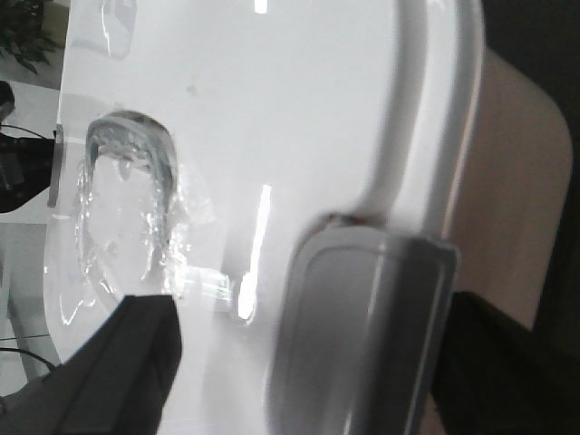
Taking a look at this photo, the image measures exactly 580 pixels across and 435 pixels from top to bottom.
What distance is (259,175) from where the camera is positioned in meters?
0.146

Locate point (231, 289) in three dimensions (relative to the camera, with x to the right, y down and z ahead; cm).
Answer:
(-2.0, 3.0, 15.3)

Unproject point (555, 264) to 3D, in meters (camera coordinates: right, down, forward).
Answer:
(0.115, 0.027, 0.195)

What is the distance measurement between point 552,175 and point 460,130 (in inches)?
3.42

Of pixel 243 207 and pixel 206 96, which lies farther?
pixel 206 96

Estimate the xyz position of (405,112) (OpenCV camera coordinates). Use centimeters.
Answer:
(2.7, -2.1, 10.5)

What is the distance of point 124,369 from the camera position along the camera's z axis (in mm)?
75

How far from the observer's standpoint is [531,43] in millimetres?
215

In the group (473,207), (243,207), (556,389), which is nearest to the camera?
(556,389)

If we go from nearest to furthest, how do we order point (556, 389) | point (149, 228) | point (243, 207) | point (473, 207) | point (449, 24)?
point (556, 389) → point (449, 24) → point (473, 207) → point (243, 207) → point (149, 228)

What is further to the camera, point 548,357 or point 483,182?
point 483,182

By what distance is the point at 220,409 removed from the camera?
0.458ft

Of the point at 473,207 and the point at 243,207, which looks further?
the point at 243,207

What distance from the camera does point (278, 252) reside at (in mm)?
134

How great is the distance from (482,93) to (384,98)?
0.097 ft

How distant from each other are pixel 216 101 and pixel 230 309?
78 mm

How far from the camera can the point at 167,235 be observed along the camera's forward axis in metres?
0.200

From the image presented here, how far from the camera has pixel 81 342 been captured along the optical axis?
25.8cm

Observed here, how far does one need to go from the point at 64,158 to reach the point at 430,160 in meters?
0.310

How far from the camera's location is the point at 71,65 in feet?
1.016

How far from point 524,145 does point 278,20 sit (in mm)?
89

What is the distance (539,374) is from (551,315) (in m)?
0.145

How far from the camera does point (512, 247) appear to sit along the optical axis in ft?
0.492
